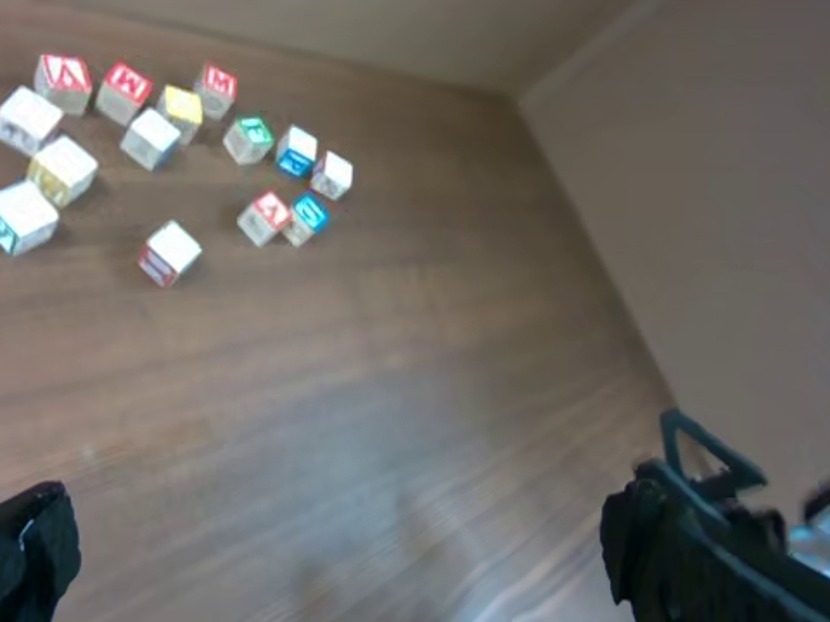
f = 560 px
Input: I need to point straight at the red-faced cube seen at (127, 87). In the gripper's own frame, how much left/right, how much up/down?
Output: 178 millimeters to the left, then 37 millimeters up.
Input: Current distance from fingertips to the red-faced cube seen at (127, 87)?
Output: 448 millimeters.
